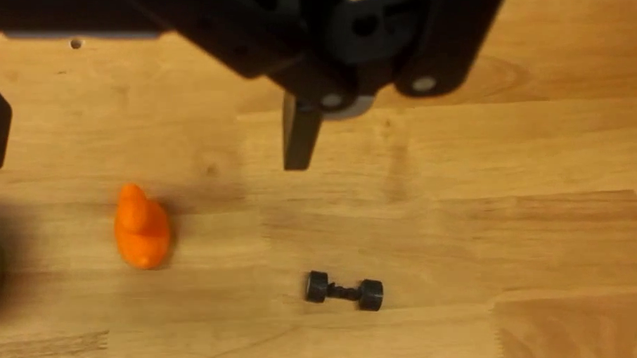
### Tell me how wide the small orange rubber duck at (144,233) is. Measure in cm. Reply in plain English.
I'd say 3.8 centimeters.

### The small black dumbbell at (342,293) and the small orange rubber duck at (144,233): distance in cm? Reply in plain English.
roughly 14.0 centimeters

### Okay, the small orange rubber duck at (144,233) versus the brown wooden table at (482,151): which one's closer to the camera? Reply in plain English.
The small orange rubber duck is the nearer one.

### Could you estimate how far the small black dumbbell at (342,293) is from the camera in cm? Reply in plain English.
Roughly 35.2 centimeters from the viewpoint.

